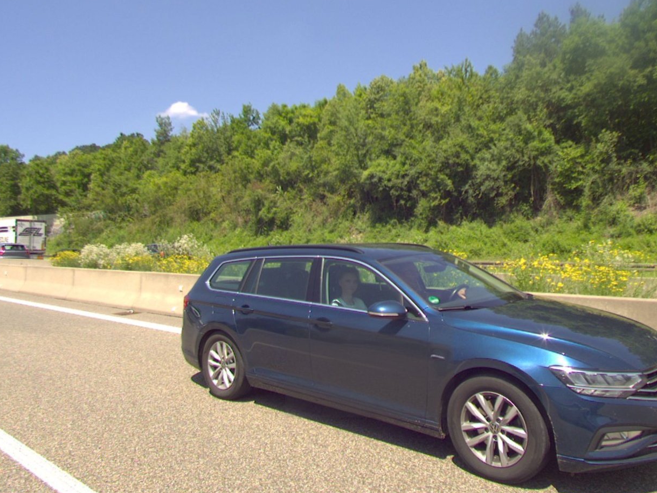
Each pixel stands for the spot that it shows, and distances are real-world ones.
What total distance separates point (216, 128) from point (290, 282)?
70796mm

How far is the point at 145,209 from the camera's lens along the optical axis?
69833 millimetres

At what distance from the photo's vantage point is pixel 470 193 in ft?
118

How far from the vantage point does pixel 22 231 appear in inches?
1921

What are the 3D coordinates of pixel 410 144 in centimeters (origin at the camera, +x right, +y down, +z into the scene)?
(632, -752, 4059)

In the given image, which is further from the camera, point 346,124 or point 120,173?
point 120,173

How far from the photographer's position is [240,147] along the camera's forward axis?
6615 centimetres

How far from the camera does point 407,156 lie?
132 feet

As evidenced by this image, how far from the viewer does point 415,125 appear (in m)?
44.1

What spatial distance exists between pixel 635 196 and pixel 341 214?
22.5 metres

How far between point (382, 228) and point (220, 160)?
36.6m

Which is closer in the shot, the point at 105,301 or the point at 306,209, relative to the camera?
the point at 105,301

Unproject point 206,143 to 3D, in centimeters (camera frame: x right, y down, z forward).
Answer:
(-1612, -1331, 7138)

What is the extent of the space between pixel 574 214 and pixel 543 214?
1.86 metres

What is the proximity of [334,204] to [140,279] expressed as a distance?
34891 mm

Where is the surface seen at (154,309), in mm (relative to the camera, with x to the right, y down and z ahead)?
(-3587, 1268, 11311)

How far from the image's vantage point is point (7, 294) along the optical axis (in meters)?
17.0

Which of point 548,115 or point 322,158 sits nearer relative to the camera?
point 548,115

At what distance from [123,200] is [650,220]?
66.4m

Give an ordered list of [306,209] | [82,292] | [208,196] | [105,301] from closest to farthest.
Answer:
[105,301] < [82,292] < [306,209] < [208,196]

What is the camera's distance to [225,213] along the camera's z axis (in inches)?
2392

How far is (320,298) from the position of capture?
5.45 m

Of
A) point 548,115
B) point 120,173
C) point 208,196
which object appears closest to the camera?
point 548,115
